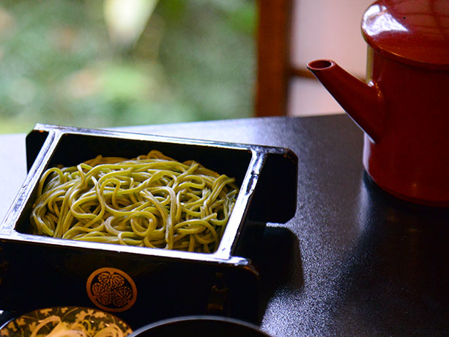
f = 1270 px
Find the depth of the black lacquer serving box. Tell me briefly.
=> 28.9 inches from the camera.
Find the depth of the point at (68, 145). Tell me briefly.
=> 33.6 inches from the camera.
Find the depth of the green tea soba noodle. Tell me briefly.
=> 32.0 inches from the camera.
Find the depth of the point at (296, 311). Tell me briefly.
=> 30.6 inches from the camera.
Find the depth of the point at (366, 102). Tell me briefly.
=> 33.6 inches from the camera.
